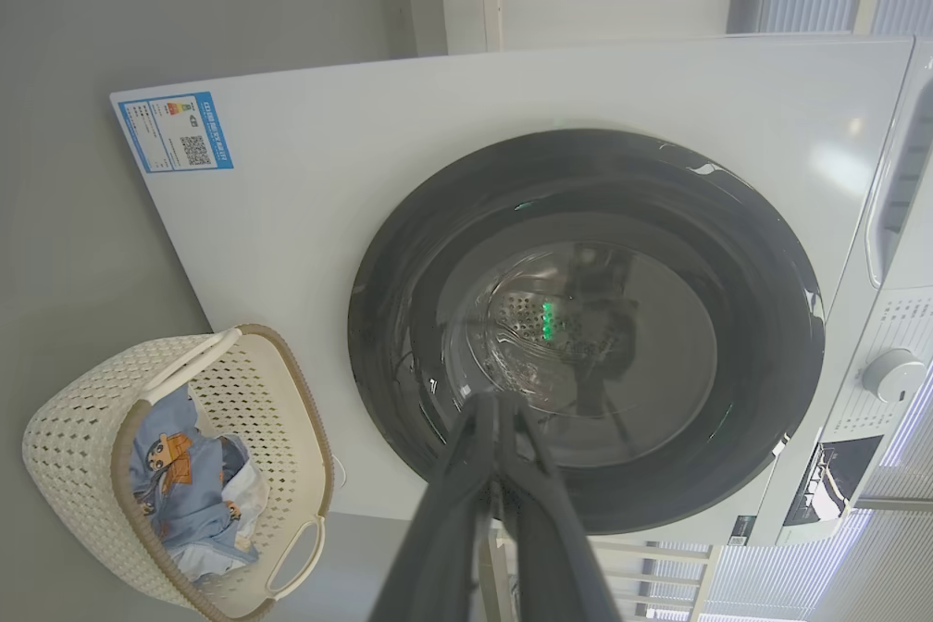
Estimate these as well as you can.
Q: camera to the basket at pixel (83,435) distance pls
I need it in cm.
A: around 33.8 centimeters
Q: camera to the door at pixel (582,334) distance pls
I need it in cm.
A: around 50.5 centimeters
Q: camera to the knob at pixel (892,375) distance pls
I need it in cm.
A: around 41.6 centimeters
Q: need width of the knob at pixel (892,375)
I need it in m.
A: around 0.049 meters
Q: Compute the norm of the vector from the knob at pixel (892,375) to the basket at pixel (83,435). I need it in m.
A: around 0.689 meters
